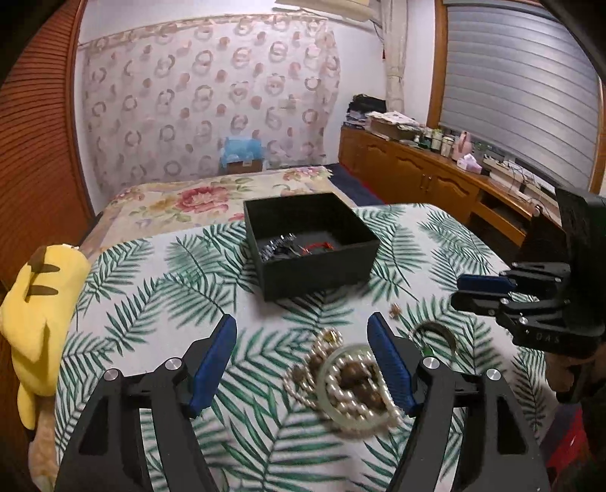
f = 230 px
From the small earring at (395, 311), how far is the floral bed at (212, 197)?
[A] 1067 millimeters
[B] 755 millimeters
[A] 1067 millimeters
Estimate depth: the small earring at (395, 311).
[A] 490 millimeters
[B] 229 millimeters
[B] 229 millimeters
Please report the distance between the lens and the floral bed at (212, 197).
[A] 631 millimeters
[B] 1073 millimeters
[B] 1073 millimeters
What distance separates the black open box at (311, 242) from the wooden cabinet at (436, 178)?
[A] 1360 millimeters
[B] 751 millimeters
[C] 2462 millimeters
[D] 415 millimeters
[A] 1360 millimeters
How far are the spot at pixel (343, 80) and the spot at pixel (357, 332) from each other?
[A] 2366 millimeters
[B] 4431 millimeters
[A] 2366 millimeters
